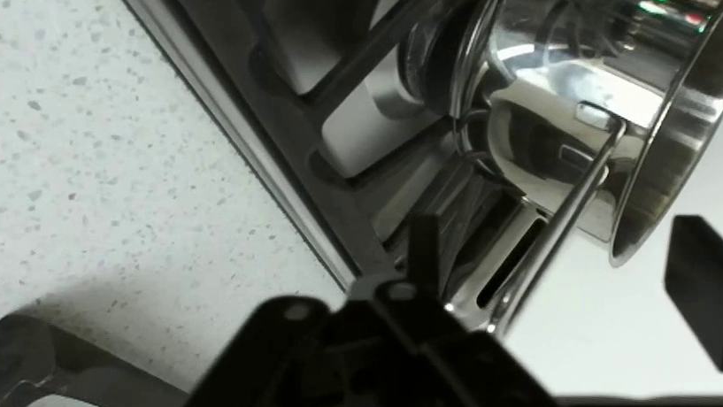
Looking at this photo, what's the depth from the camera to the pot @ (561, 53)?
28.8 centimeters
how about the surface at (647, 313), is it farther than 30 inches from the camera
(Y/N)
N
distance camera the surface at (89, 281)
27.4 centimeters
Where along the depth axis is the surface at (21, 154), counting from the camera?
22.6 centimeters
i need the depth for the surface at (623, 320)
58.1 centimeters
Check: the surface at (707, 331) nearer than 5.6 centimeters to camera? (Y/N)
N
